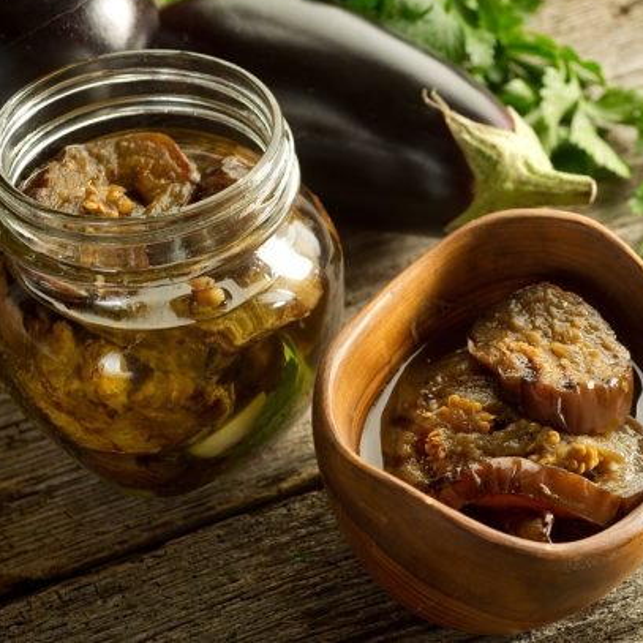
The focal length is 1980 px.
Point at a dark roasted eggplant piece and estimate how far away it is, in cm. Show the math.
Location: (556, 359)
Endpoints: (492, 308), (626, 416)
Apparent size = sqrt((626 - 492)^2 + (416 - 308)^2) = 172 px
Actual size: about 3.9 cm
Distance = focal length * actual size / apparent size = 1980 * 3.9 / 172 = 44.9 cm
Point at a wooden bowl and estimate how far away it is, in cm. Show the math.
Location: (449, 537)
Endpoints: (430, 620), (582, 218)
Apparent size = sqrt((582 - 430)^2 + (620 - 218)^2) = 430 px
Actual size: about 9.5 cm
Distance = focal length * actual size / apparent size = 1980 * 9.5 / 430 = 43.7 cm
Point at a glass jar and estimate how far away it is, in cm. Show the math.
Location: (154, 285)
Endpoints: (119, 54), (185, 490)
Apparent size = sqrt((185 - 119)^2 + (490 - 54)^2) = 441 px
Actual size: about 10.0 cm
Distance = focal length * actual size / apparent size = 1980 * 10.0 / 441 = 44.9 cm
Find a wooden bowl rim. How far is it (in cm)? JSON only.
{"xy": [560, 550], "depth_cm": 40.8}
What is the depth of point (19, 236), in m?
0.438
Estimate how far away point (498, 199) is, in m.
0.533
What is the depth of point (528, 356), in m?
0.453
